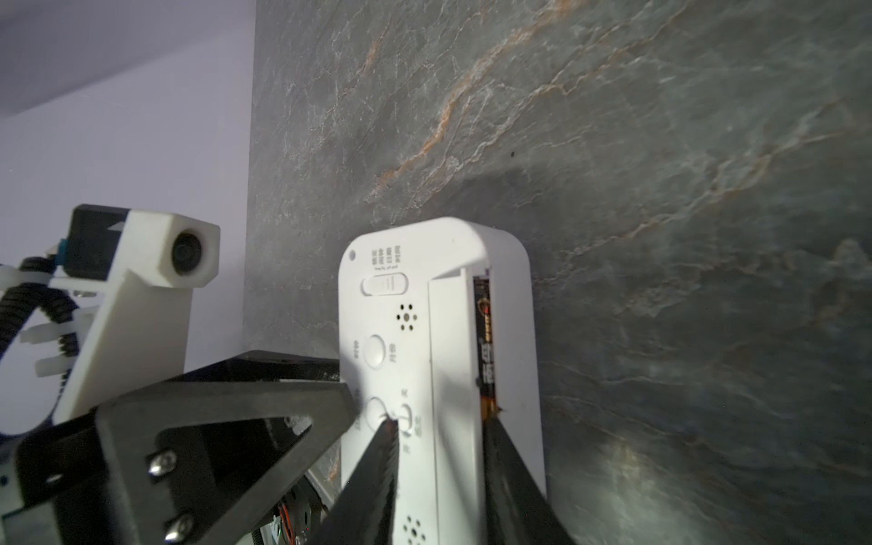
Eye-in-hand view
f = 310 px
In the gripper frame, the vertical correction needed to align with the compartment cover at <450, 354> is 1.7 cm up.
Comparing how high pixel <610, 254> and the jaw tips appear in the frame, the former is higher.
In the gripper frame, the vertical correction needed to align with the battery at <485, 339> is 2.1 cm up.
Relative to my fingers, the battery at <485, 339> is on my right.
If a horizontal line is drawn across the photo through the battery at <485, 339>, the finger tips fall below it.
